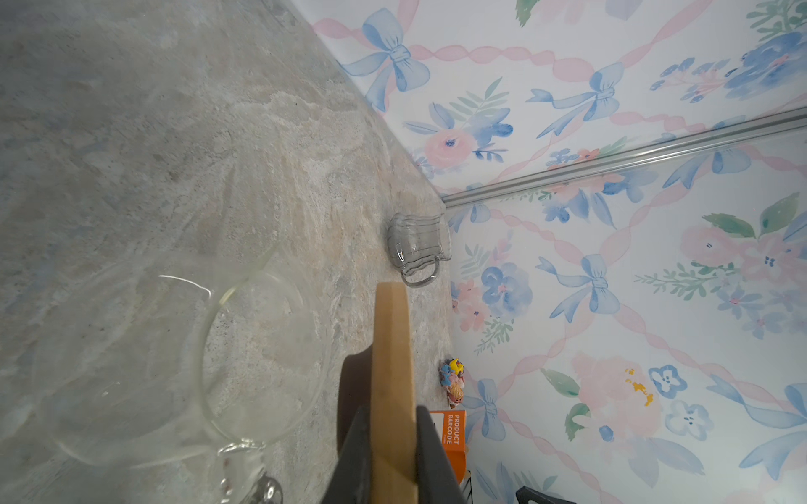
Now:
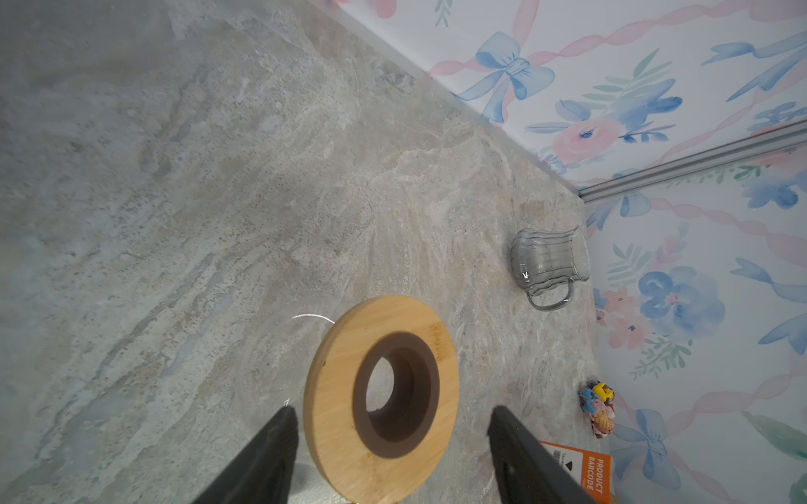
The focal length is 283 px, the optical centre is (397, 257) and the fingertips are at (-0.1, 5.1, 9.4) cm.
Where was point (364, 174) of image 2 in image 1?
[224, 94]
